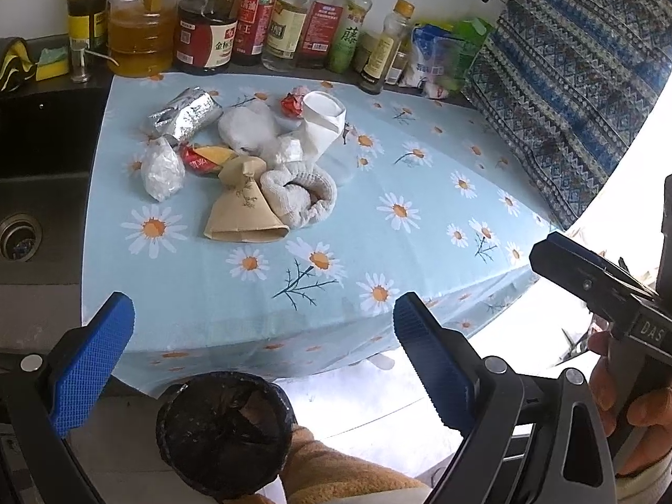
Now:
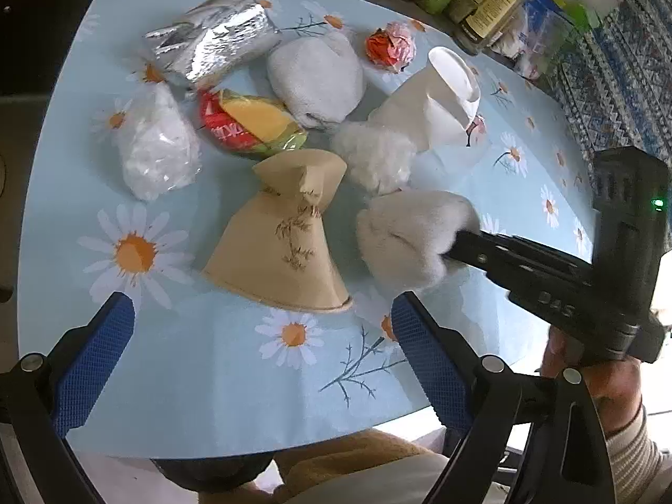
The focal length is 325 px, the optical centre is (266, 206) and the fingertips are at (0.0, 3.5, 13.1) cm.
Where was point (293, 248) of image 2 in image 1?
[245, 198]
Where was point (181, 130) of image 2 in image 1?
[175, 158]
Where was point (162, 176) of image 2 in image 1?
[166, 182]
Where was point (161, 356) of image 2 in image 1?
[172, 279]
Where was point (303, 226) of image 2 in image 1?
[248, 186]
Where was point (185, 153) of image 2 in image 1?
[178, 170]
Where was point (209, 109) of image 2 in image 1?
[187, 153]
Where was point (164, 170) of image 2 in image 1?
[167, 178]
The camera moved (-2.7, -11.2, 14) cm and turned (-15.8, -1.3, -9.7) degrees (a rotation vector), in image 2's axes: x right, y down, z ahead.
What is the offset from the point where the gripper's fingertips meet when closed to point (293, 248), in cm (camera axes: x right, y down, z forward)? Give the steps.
Same point in image 1: (245, 198)
Lens distortion: small
With the camera's turn undone = (245, 198) rotated by (15.8, 1.3, 9.7) degrees = (261, 103)
Parallax in y = 103 − 248 = -145 px
Pixels from centre = 103 − 206 = -103 px
Depth = (focal length × move down − pixels from centre × move ahead) / parallax = (325 × (-11.2) − (-103) × 14) / (-145) = (-3640 − (-1442)) / (-145) = -2198 / (-145) = 15.2 cm
Right of the camera = (x − centre x) × depth / focal length = (293 − 266) × 15.2 / 325 = 1.3 cm
Down from the camera = (y − centre y) × depth / focal length = (248 − 206) × 15.2 / 325 = 2.0 cm
Offset = (right, down, depth) − fingertips = (1.3, 2.0, 15.2) − (0.0, 3.5, 13.1) = (1.3, -1.5, 2.1) cm
Is that point where the fingertips would close? no
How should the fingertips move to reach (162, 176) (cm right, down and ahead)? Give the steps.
Same point in image 1: (166, 182)
Lens distortion: small
With the camera's turn undone = (166, 182) rotated by (15.8, 1.3, 9.7) degrees = (181, 71)
Parallax in y = 71 − 176 = -105 px
Pixels from centre = 71 − 206 = -135 px
Depth = (focal length × move down − pixels from centre × move ahead) / parallax = (325 × (-11.2) − (-135) × 14) / (-105) = (-3640 − (-1890)) / (-105) = -1750 / (-105) = 16.7 cm
Right of the camera ≈ -5.5 cm
Down from the camera ≈ -1.6 cm
Offset = (right, down, depth) − fingertips = (-5.5, -1.6, 16.7) − (0.0, 3.5, 13.1) = (-5.5, -5.1, 3.6) cm
Is that point where the fingertips would close? no
